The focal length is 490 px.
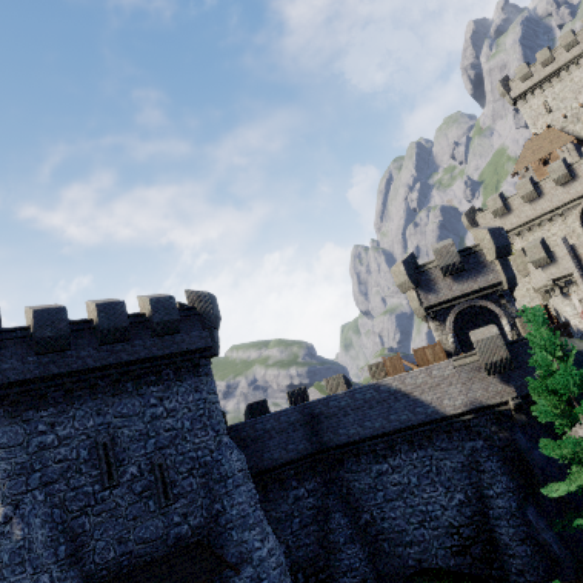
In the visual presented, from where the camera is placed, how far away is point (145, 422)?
22.0m

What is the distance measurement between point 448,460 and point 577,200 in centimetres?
2775

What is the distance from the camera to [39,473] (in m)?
19.0

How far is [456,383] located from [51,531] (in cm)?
1905

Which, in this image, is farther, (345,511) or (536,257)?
(536,257)

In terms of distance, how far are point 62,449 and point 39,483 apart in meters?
1.36

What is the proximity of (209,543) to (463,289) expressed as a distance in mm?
19377

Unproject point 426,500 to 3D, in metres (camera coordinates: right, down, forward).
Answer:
(6.79, 10.43, 26.38)

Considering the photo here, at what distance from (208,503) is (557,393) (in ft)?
50.5

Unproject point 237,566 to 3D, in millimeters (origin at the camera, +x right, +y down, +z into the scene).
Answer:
(-2338, 11476, 21868)

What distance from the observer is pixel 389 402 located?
2697 cm

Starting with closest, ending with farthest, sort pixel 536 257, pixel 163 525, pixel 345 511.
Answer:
pixel 163 525
pixel 345 511
pixel 536 257

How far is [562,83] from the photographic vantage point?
5282 centimetres

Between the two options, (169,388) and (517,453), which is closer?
(169,388)

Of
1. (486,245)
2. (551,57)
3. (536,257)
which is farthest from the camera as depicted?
(551,57)

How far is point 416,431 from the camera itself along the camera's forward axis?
86.7ft

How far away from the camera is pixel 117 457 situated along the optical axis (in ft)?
68.4

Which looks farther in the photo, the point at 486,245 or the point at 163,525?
the point at 486,245

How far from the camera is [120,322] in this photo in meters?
21.8

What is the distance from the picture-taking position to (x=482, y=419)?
2581cm

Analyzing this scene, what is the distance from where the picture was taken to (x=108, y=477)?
66.7ft

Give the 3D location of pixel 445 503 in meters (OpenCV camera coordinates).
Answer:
(7.61, 10.44, 26.08)

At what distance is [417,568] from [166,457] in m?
14.0
